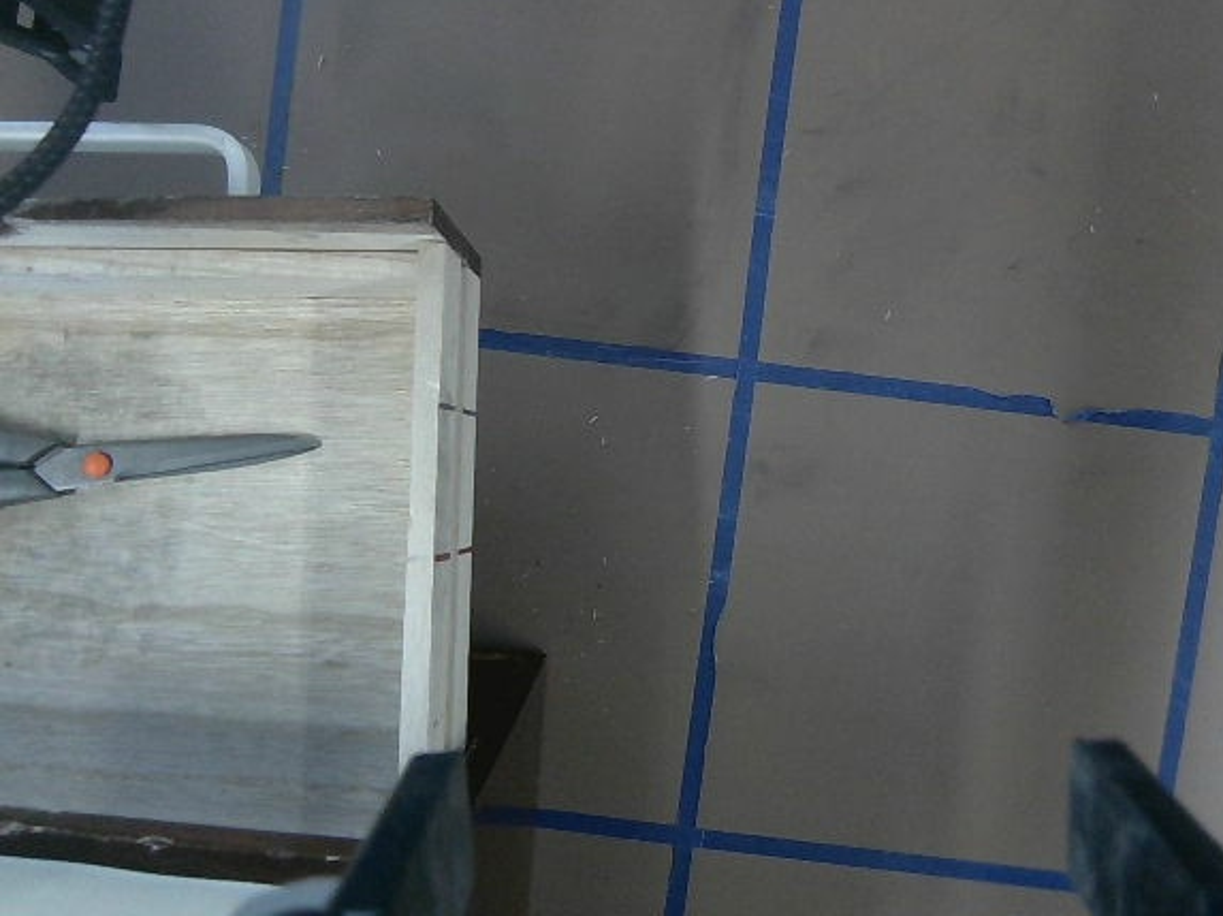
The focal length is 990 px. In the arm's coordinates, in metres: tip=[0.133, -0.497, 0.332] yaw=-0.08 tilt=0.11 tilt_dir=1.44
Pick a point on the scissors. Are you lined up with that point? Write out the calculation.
Scissors: pixel (39, 468)
Spot straight below the gripper: (715, 528)
Gap right in the picture ≈ -0.258 m
Gap up in the picture ≈ 0.043 m
Picture right, in the arm's axes = (cos(yaw), sin(yaw)) = (cos(-0.08), sin(-0.08)) = (0.997, -0.080)
Picture up, in the arm's axes = (-sin(yaw), cos(yaw)) = (0.080, 0.997)
Move = gap right * picture right + gap up * picture up = -0.258 * (0.997, -0.080) + 0.043 * (0.080, 0.997) = (-0.254, 0.064) m
Target = tip + move = (0.133, -0.497) + (-0.254, 0.064) = (-0.121, -0.433) m
Distance to move = sqrt((-0.254)^2 + 0.064^2) = 0.262 m
Lined up (within 0.02 m)? 0.262 >= 0.02, so no
